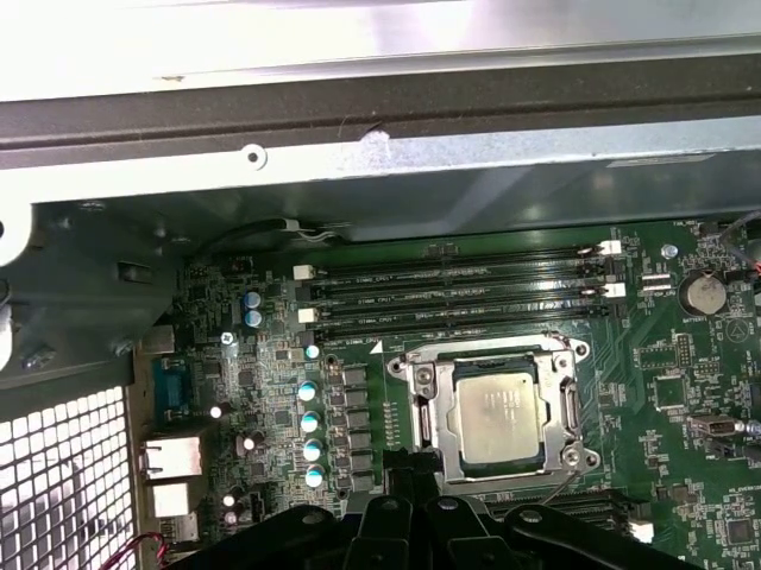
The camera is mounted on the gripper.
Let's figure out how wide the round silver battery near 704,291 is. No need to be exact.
0.02 m
